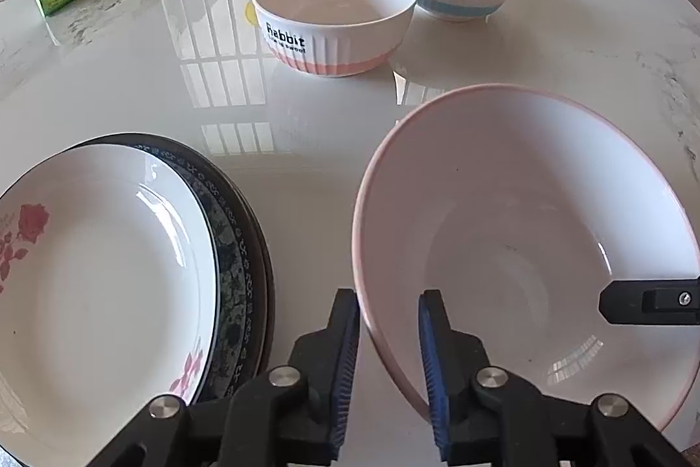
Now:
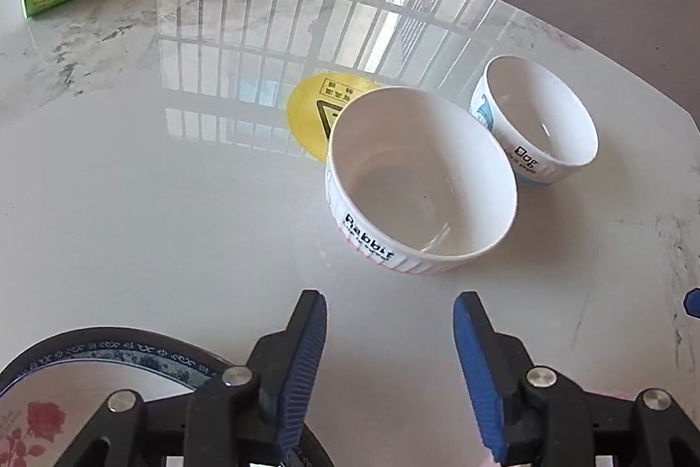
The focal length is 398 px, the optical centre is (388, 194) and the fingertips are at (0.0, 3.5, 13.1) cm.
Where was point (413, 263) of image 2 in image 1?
[333, 47]
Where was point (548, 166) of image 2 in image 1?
out of view
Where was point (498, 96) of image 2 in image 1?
out of view
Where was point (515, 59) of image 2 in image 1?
out of view
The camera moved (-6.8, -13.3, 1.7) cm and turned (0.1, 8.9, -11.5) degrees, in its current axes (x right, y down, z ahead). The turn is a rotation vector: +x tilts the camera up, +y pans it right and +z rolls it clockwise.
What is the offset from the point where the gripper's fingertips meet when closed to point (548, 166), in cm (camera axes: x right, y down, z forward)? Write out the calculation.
Same point in image 1: out of view, so can't triangulate
Depth: about 27.0 cm
Right of the camera: about 11.5 cm
Down from the camera: about -2.0 cm
Offset = (right, down, depth) - fingertips = (11.5, -2.0, 27.0) - (0.0, 3.5, 13.1) = (11.5, -5.5, 13.9) cm
If I closed now, would that point be between the fingertips? no
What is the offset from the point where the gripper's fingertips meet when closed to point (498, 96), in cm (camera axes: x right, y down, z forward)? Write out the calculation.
Same point in image 1: out of view, so can't triangulate
Depth: about 33.2 cm
Right of the camera: about 9.7 cm
Down from the camera: about -8.6 cm
Offset = (right, down, depth) - fingertips = (9.7, -8.6, 33.2) - (0.0, 3.5, 13.1) = (9.7, -12.1, 20.1) cm
If I closed now, would that point be between the fingertips? no
